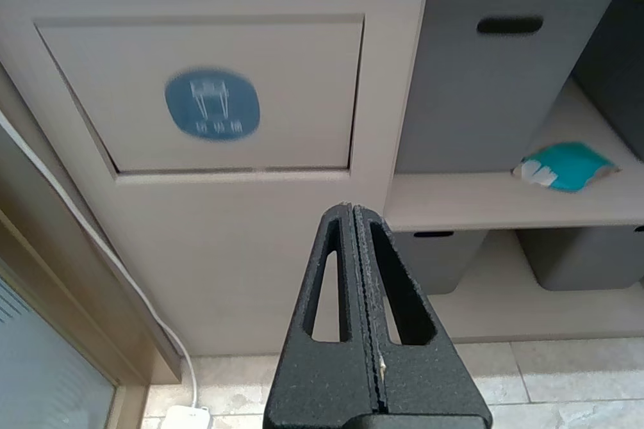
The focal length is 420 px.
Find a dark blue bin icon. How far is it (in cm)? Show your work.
Position in the image: (213, 104)
Endpoints: (167, 104), (258, 104)
Size in pixels = 258 - 167 = 91 px
Physical size ≈ 10.0 cm
Depth = focal length × physical size / size in pixels = 420 × 10.0 / 91 = 46.2 cm
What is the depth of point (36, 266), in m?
0.559
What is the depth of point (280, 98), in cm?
46.1
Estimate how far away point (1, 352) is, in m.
0.526
